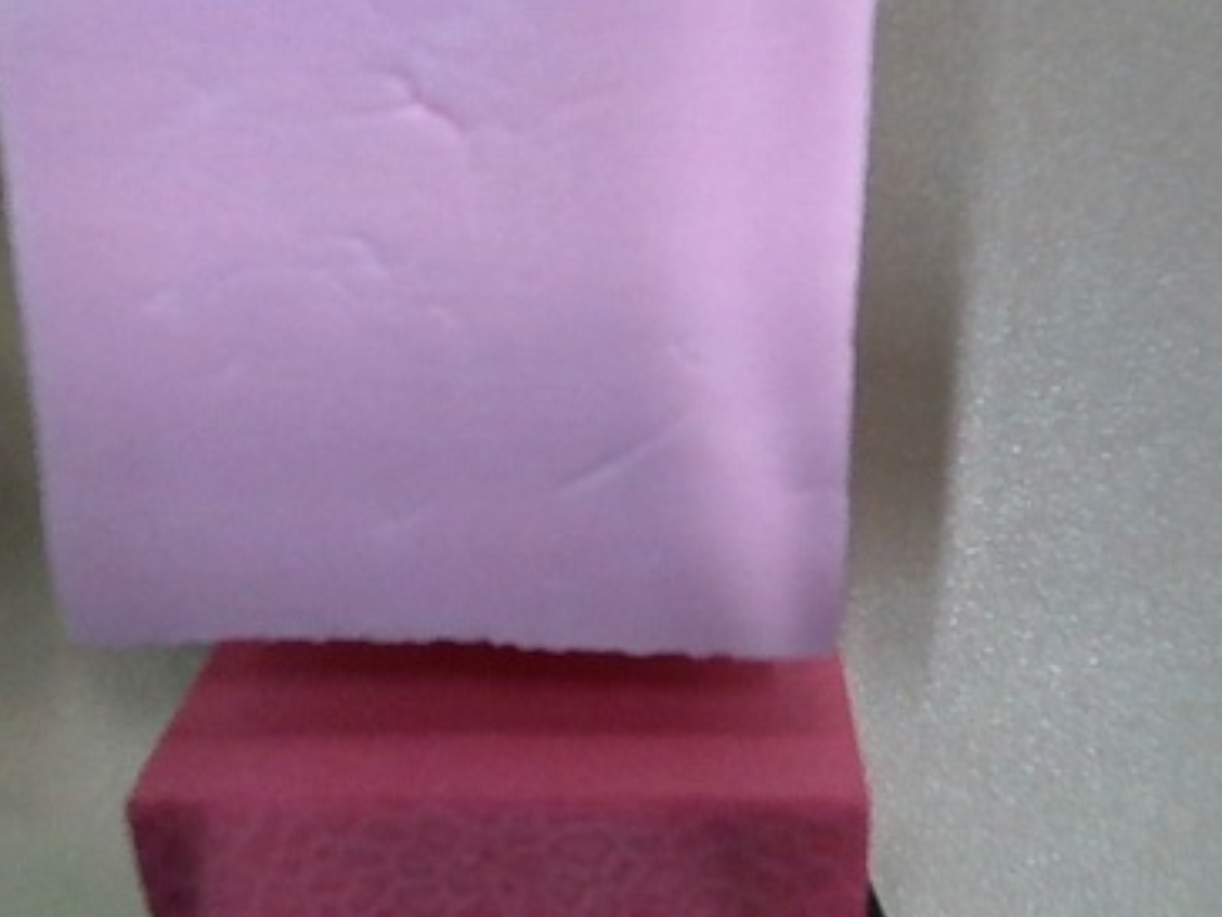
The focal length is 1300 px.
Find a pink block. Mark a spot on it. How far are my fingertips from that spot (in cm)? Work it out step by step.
Where the fingertips would meet: at (552, 851), depth ≈ 16.4 cm
Pink block: at (508, 911), depth ≈ 10.5 cm
Forward = object depth − fingertip depth = 10.5 − 16.4 = -5.9 cm
Right of the fingertips ≈ 0.0 cm
Down from the fingertips ≈ -1.7 cm
Total distance = √(forward² + right² + down²) = √((-5.9)² + 0.0² + (-1.7)²) = 6.1 cm
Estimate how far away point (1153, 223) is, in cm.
14.7
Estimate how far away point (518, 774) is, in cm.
10.3
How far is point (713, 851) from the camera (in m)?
0.103
